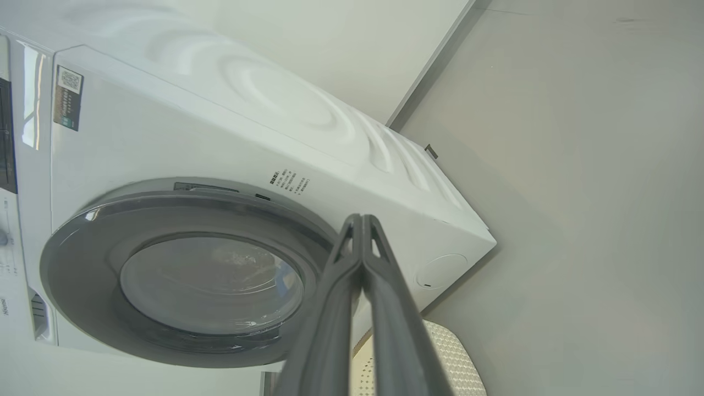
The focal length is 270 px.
[INFO] point-to-point distance the pale wall at (329, 33)–the round cover at (440, 271) (inches): 26.9
[INFO] farther from camera (point (131, 44) vs the round cover at (440, 271)): round cover at (440, 271)
[INFO] farther from lens, the pale wall at (329, 33) or point (627, 142): pale wall at (329, 33)
[INFO] depth to point (469, 271) (inches): 21.0
